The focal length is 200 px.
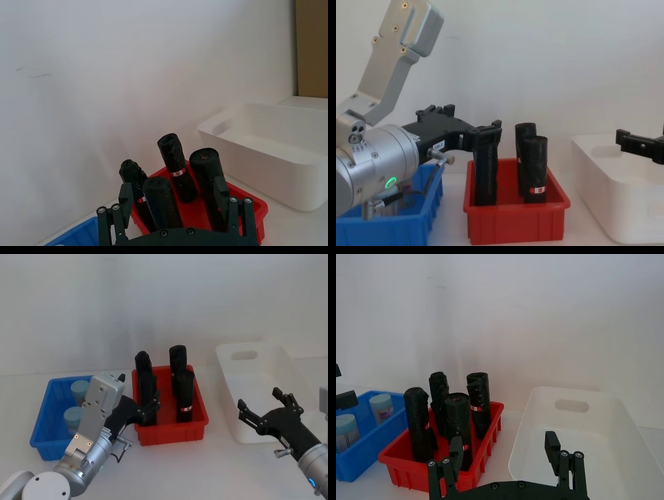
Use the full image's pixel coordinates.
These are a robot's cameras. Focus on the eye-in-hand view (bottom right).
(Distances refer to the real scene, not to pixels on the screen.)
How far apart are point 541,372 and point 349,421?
46.4cm

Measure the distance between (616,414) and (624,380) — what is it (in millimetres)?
115

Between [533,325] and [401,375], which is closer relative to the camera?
[533,325]

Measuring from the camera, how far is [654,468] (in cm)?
27.5

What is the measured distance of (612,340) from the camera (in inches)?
18.66

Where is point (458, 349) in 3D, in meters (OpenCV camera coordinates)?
(-0.122, -0.081, 0.600)

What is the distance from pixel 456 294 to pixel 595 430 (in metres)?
0.495

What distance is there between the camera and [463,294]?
1.751 ft

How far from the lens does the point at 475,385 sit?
1.392 ft

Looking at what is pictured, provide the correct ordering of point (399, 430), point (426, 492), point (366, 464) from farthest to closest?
point (399, 430) → point (366, 464) → point (426, 492)

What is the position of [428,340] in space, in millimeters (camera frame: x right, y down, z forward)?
(-217, -113, 615)

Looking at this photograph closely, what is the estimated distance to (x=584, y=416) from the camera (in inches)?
19.17

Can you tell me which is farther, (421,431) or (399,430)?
(399,430)

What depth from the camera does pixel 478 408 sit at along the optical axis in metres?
0.451

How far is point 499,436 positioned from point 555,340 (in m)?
0.279

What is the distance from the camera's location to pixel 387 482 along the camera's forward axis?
0.378 metres

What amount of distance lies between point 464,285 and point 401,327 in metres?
0.246

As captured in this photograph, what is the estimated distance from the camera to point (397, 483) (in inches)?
14.34

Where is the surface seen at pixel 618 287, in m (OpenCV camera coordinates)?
(0.258, -0.195, 0.431)

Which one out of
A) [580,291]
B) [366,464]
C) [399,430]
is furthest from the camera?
[399,430]

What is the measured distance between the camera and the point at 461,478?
30.8cm

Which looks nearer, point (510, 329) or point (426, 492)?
point (426, 492)

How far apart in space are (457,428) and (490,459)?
0.141 m
